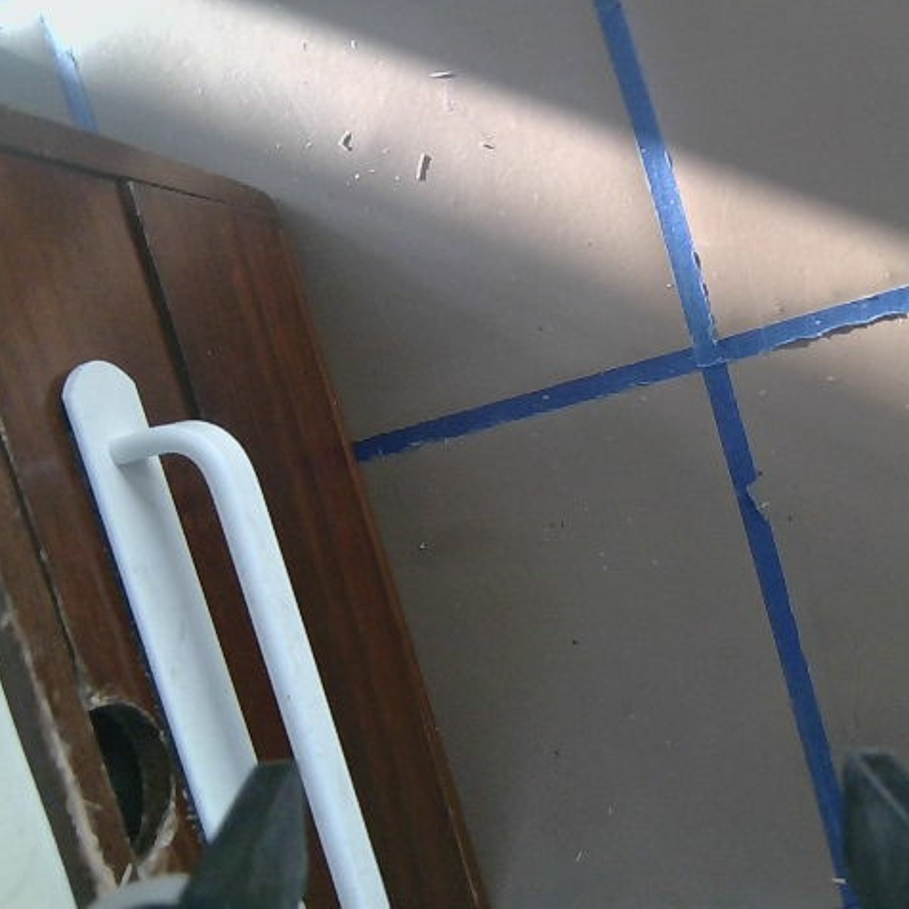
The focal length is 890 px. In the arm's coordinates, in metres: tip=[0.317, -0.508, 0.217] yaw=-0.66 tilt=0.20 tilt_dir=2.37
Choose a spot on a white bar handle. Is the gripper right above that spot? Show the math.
White bar handle: at (134, 449)
Spot straight below the gripper: (634, 549)
Error right in the image ≈ -0.116 m
Error up in the image ≈ 0.055 m
Image right, in the arm's axes = (cos(yaw), sin(yaw)) = (cos(-0.66), sin(-0.66)) = (0.790, -0.613)
Image up, in the arm's axes = (-sin(yaw), cos(yaw)) = (0.613, 0.790)
Move = error right · image right + error up · image up = -0.116 · (0.790, -0.613) + 0.055 · (0.613, 0.790) = (-0.058, 0.115) m
Goal = tip + move = (0.317, -0.508) + (-0.058, 0.115) = (0.259, -0.393) m
Length of the move = √((-0.058)² + 0.115²) = 0.129 m
Lined up (within 0.02 m)? 0.129 ≥ 0.02, so no
